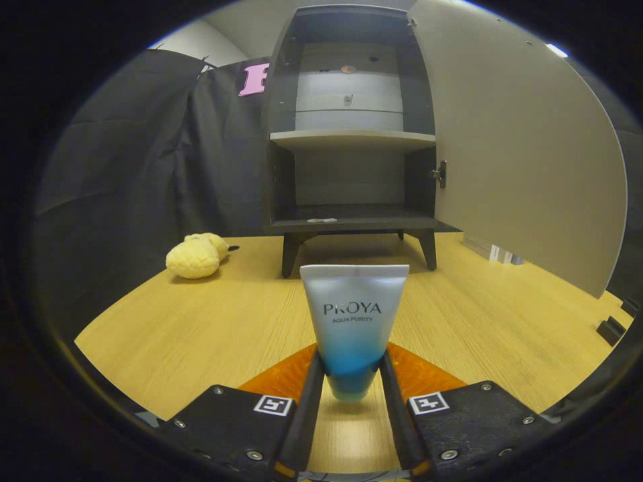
depth order the wooden table seen at (189, 334) vs the small dark cabinet seen at (350, 134) - farther = small dark cabinet
the small dark cabinet seen at (350, 134) → the dark bottom shelf seen at (357, 216) length (cm) = 19.8
the dark bottom shelf seen at (357, 216) vs the surface at (249, 113) nearer camera = dark bottom shelf seen at (357, 216)
more distant of the silver-to-blue cosmetic tube seen at (353, 314) / the yellow plush toy seen at (196, 256) = yellow plush toy
the surface at (222, 262) z-depth (cm) = 58.9
